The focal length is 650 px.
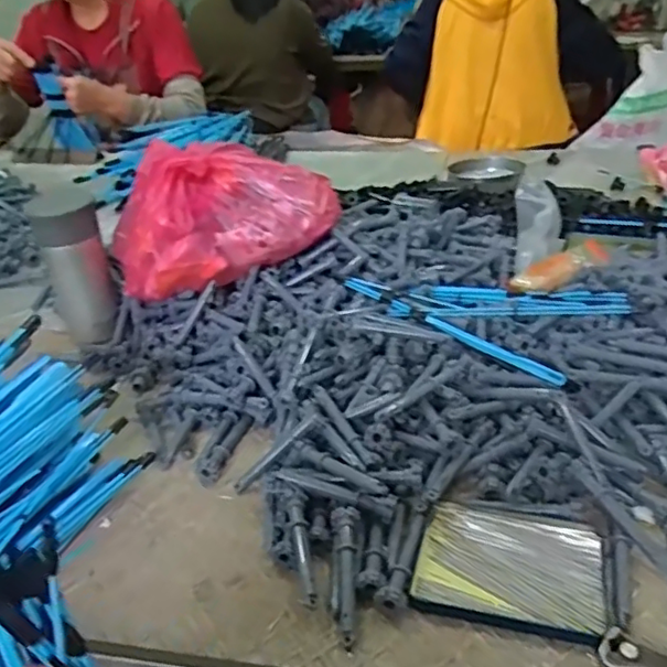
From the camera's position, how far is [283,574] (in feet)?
1.556

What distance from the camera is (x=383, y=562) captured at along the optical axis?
18.21 inches

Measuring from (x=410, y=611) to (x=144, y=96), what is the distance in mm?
1424

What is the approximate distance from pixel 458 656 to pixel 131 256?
1.771 ft

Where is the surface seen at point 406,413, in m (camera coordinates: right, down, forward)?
(0.063, 0.070, 0.564)

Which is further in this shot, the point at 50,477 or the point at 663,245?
the point at 663,245

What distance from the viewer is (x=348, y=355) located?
24.40 inches

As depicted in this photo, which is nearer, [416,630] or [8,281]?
[416,630]

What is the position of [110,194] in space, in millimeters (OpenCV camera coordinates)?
(-396, -247, 1160)

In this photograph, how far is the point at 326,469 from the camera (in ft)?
1.703

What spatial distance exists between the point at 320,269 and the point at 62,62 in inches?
40.01

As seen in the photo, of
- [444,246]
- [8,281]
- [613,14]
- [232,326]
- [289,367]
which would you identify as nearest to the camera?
[289,367]

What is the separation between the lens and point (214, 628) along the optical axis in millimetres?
436

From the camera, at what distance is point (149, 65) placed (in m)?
1.519

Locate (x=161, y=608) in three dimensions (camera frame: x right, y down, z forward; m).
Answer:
(-0.121, 0.193, 0.453)

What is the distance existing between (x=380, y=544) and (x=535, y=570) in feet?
0.364

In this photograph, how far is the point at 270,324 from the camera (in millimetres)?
682

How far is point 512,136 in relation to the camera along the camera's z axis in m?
1.929

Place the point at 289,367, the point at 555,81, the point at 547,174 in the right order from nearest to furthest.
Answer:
1. the point at 289,367
2. the point at 547,174
3. the point at 555,81

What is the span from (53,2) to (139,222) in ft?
3.432

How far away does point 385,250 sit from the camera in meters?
0.770

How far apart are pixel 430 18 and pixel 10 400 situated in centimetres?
170.6

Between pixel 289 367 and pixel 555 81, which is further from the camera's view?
pixel 555 81
